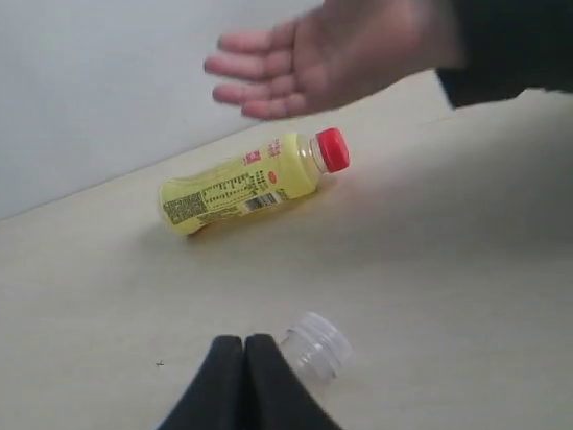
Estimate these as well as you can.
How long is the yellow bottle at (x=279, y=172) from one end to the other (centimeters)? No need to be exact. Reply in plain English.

The longest side of the yellow bottle at (x=279, y=172) is approximately 20 cm.

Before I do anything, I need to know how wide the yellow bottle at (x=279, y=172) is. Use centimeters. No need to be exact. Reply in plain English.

From the image, the width of the yellow bottle at (x=279, y=172) is estimated at 6 cm.

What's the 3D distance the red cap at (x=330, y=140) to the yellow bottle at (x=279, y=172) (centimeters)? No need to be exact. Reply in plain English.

Between the red cap at (x=330, y=140) and the yellow bottle at (x=279, y=172), the distance is 6 cm.

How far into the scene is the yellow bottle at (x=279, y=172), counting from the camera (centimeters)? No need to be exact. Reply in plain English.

The range from the camera to the yellow bottle at (x=279, y=172) is 50 cm.

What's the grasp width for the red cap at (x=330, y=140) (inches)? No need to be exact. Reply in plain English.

The real-world width of the red cap at (x=330, y=140) is close to 1 in.

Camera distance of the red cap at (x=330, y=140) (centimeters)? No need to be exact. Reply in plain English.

The range from the camera to the red cap at (x=330, y=140) is 49 cm.

